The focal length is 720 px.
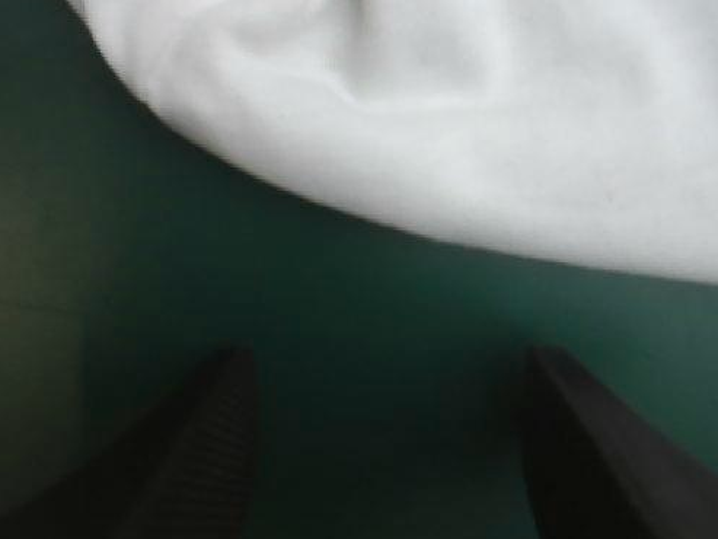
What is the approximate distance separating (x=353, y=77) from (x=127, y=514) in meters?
0.069

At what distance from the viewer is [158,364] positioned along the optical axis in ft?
0.412

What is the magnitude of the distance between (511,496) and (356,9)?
8.9cm

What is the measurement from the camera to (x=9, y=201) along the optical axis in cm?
11.8

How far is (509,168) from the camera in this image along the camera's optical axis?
114 mm

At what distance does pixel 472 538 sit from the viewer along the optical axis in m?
0.135

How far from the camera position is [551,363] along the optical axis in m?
0.109

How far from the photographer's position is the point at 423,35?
4.34 inches

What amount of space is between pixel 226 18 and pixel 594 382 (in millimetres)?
77

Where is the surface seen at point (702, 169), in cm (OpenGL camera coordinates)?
(5.5, 1.6, -11.4)

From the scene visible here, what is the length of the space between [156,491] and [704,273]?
91 millimetres

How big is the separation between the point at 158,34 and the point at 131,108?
0.044 ft

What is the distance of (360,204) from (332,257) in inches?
0.44

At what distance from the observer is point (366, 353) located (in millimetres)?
126

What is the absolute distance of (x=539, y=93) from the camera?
0.113 meters

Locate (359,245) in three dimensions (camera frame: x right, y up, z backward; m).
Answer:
(0.000, 0.004, -0.122)

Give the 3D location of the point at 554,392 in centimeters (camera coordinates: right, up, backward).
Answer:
(2.7, -1.7, -10.1)

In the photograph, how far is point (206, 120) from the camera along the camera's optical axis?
0.111m
